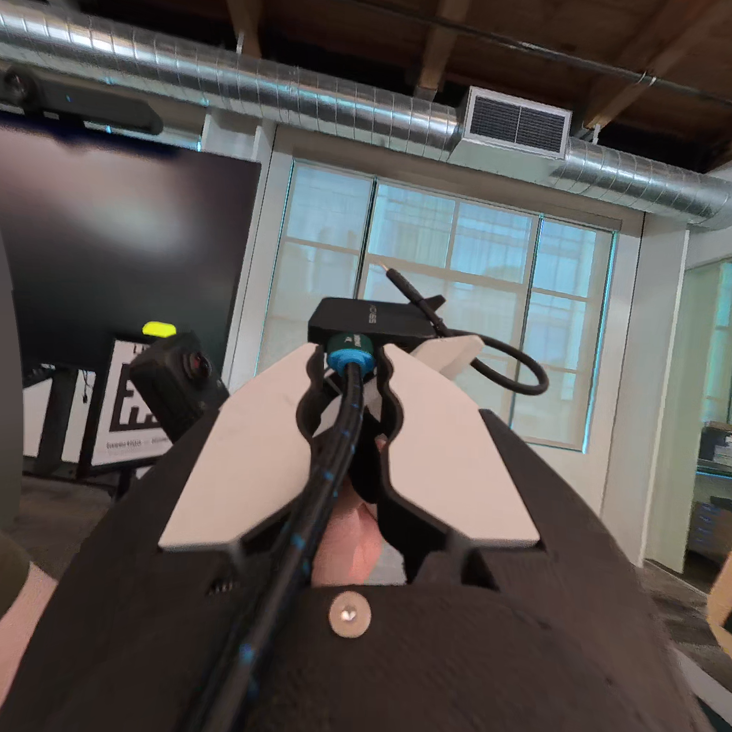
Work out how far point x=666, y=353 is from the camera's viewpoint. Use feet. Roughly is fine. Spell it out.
Nine feet
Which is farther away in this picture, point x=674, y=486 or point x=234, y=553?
Point x=674, y=486
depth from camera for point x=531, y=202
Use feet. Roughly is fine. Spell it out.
Eleven feet
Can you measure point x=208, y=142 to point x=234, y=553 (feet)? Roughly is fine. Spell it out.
Ten feet
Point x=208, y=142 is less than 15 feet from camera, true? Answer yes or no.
Yes
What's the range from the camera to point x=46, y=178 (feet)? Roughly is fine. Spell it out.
Four feet
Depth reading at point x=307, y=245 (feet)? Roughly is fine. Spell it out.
Ten feet
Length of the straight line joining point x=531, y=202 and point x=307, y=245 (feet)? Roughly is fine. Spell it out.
Seven feet
